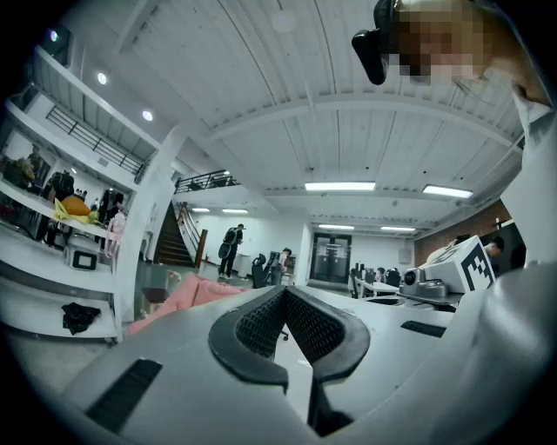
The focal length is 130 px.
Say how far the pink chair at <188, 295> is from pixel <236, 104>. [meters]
Approximately 2.177 m
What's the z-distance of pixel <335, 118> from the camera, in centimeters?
Approximately 134.1 cm
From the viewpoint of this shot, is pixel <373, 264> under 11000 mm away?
Yep
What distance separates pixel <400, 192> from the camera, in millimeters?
Approximately 2283 mm
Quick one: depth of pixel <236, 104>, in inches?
Approximately 52.6 in
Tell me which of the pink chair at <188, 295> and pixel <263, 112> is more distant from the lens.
Pixel <263, 112>
